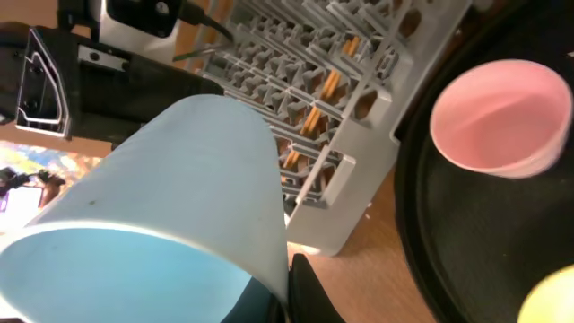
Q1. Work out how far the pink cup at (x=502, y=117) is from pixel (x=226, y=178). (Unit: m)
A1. Approximately 0.243 metres.

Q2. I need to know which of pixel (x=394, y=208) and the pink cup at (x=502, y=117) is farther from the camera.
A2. My answer is pixel (x=394, y=208).

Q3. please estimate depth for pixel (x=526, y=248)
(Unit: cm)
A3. Approximately 23.1 centimetres.

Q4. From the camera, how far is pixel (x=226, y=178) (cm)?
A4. Somewhere near 7.9 centimetres.

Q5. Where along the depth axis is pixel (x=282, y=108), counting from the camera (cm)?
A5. About 48.4 centimetres.

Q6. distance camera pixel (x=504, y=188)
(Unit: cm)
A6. 24.9 centimetres from the camera.

